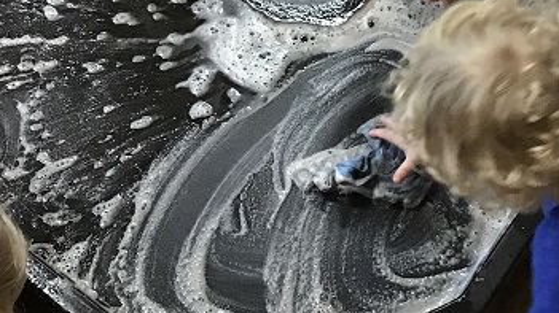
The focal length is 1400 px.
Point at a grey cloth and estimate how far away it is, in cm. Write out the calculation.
Location: (360, 170)
Endpoints: (293, 162), (430, 180)
Size in the image = sqrt((430 - 293)^2 + (180 - 162)^2) = 138 px
Physical size ≈ 17.0 cm
Distance = focal length * physical size / size in the image = 1400 * 17.0 / 138 = 172.5 cm
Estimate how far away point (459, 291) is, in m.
1.639
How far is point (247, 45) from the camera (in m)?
1.882
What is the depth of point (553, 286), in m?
1.359
